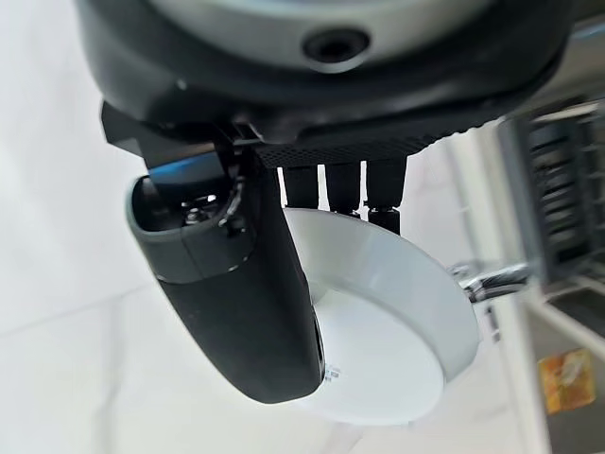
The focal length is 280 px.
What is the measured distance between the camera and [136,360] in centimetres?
54.2

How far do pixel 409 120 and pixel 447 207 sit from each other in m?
0.474

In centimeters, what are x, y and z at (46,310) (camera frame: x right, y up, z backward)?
(-46.0, -13.0, -51.6)

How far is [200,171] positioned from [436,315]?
0.132 meters

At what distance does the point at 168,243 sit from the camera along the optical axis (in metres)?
0.052

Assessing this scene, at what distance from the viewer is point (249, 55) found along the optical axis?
4.1 cm

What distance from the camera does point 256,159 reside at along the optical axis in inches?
2.42

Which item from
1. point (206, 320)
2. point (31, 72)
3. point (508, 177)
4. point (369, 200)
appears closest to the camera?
point (206, 320)

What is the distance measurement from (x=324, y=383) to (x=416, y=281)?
8.9 cm

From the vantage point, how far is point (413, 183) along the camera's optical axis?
466 millimetres

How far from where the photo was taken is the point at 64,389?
546 millimetres

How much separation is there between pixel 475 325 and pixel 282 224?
139mm

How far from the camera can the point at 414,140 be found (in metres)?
0.078

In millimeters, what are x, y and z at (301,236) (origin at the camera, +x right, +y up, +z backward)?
(0, 1, -142)

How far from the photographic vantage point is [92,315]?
1.716 ft

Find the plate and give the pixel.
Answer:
[402,326]

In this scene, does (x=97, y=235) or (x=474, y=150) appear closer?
(x=474, y=150)

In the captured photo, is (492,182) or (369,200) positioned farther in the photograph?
(492,182)
